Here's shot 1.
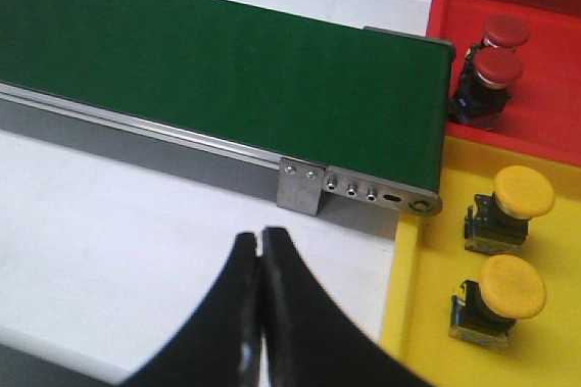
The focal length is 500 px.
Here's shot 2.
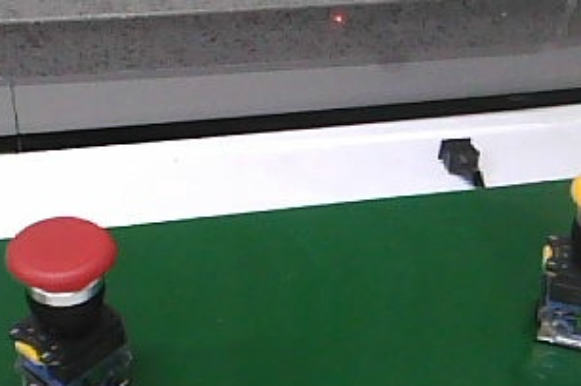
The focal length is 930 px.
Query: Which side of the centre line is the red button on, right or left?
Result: left
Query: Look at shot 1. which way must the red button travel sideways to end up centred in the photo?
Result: left
